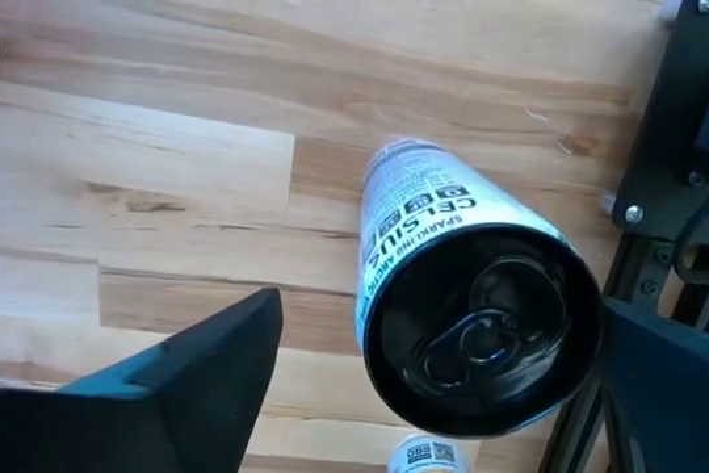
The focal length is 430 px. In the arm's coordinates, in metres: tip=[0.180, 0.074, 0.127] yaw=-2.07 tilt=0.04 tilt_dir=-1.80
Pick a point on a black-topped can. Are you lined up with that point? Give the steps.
Black-topped can: pixel (474, 330)
Where the gripper would land: (444, 309)
Offset right in the image ≈ 0.004 m
Offset up in the image ≈ 0.003 m
Image right, in the arm's axes = (cos(yaw), sin(yaw)) = (cos(-2.07), sin(-2.07)) = (-0.479, -0.878)
Image up, in the arm's axes = (-sin(yaw), cos(yaw)) = (0.878, -0.479)
Move = offset right · image right + offset up · image up = 0.004 · (-0.479, -0.878) + 0.003 · (0.878, -0.479) = (0.001, -0.005) m
New position = tip + move = (0.180, 0.074) + (0.001, -0.005) = (0.181, 0.069) m
Distance to move = √(0.001² + (-0.005)²) = 0.005 m
Lined up (within 0.02 m)? 0.005 < 0.02, so yes
